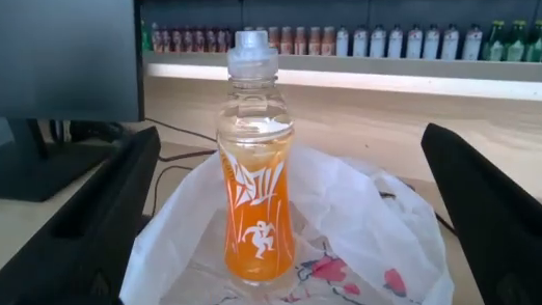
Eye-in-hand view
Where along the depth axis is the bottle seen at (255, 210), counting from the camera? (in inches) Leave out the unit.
11.6
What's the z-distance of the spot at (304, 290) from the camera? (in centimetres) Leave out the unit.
33.2
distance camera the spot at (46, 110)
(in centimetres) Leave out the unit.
51.4
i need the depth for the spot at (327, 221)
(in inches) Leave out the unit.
15.1
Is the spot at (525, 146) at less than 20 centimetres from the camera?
no
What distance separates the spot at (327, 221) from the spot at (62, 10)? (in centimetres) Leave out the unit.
46.4
